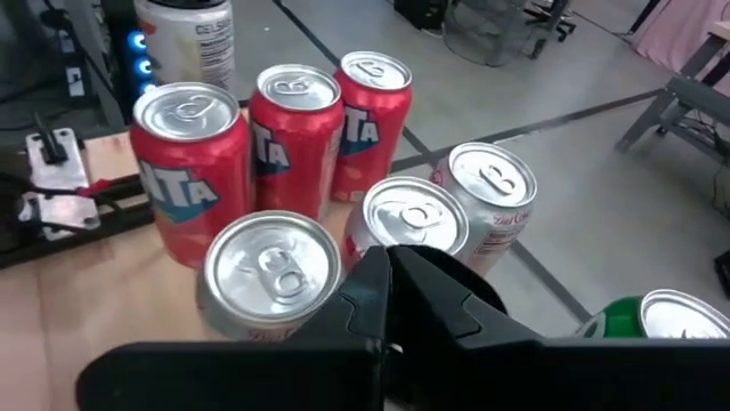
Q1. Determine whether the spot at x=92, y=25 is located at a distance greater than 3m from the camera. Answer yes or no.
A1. No.

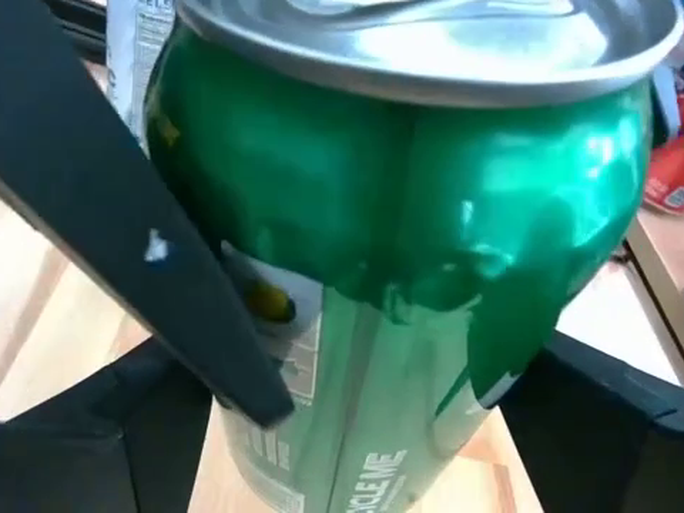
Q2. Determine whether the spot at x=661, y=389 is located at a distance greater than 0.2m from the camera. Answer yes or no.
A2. No.

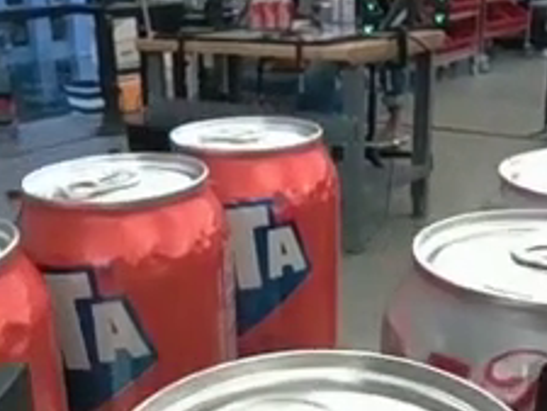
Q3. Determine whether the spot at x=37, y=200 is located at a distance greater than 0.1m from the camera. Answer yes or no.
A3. Yes.

